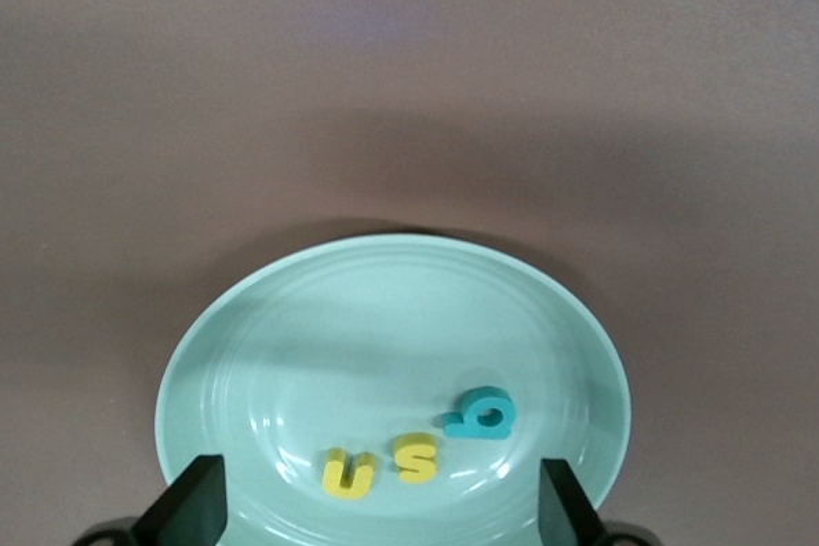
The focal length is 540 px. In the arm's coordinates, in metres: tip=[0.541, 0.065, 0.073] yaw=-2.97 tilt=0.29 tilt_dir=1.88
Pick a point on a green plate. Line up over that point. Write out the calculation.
Green plate: pixel (356, 339)
Where the gripper would land: (388, 350)
Error right in the image ~ -0.013 m
Error up in the image ~ 0.006 m
Image right, in the arm's axes = (cos(yaw), sin(yaw)) = (cos(-2.97), sin(-2.97)) = (-0.985, -0.171)
Image up, in the arm's axes = (-sin(yaw), cos(yaw)) = (0.171, -0.985)
Move = error right * image right + error up * image up = -0.013 * (-0.985, -0.171) + 0.006 * (0.171, -0.985) = (0.014, -0.004) m
Target = tip + move = (0.541, 0.065) + (0.014, -0.004) = (0.555, 0.061) m
Distance to move = sqrt(0.014**2 + (-0.004)**2) = 0.015 m
Lined up already (within 0.02 m)? 0.015 < 0.02, so yes
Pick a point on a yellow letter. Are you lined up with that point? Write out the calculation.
Yellow letter: pixel (414, 447)
Where the gripper would land: (388, 350)
Error right in the image ~ 0.010 m
Error up in the image ~ -0.047 m
Image right, in the arm's axes = (cos(yaw), sin(yaw)) = (cos(-2.97), sin(-2.97)) = (-0.985, -0.171)
Image up, in the arm's axes = (-sin(yaw), cos(yaw)) = (0.171, -0.985)
Move = error right * image right + error up * image up = 0.010 * (-0.985, -0.171) + (-0.047) * (0.171, -0.985) = (-0.018, 0.045) m
Target = tip + move = (0.541, 0.065) + (-0.018, 0.045) = (0.523, 0.110) m
Distance to move = sqrt((-0.018)**2 + 0.045**2) = 0.048 m
Lined up (within 0.02 m)? 0.048 >= 0.02, so no
